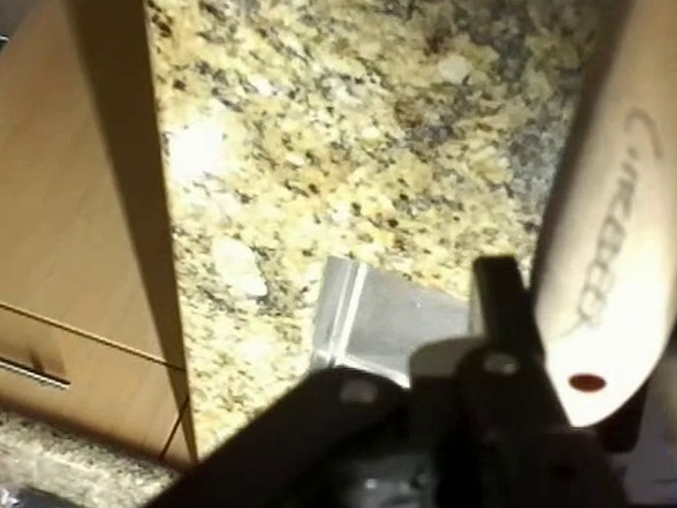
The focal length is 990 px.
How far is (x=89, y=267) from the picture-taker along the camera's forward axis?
134.4 centimetres

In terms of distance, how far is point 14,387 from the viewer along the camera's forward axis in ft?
4.124

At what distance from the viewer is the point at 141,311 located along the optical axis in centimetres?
132.1

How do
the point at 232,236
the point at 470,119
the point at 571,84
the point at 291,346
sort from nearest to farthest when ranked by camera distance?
the point at 571,84 → the point at 470,119 → the point at 232,236 → the point at 291,346

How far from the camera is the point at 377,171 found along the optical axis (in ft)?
1.500

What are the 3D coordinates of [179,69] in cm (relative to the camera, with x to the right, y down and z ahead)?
(-7.0, -8.2, 44.3)

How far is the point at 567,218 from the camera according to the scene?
0.150 meters

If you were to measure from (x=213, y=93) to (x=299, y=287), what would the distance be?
17.3 centimetres

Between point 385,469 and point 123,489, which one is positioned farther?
point 123,489

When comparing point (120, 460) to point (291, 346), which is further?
point (120, 460)

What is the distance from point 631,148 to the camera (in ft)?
0.467

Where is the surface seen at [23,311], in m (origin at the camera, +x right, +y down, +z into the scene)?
(-0.402, 0.074, 1.305)

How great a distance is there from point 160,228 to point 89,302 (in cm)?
14.2

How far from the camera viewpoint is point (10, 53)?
1.496 m

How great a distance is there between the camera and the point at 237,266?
59.6cm

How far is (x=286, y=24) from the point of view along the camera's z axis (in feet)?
1.287

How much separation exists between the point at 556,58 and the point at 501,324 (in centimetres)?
23.7

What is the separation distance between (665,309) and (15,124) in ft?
4.580

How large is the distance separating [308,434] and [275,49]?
0.314 metres

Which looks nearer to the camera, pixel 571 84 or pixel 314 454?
pixel 314 454

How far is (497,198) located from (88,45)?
120.9 centimetres

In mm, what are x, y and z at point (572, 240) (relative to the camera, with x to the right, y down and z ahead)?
(36, -2, 149)

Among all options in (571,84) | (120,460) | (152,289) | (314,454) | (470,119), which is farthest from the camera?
(152,289)
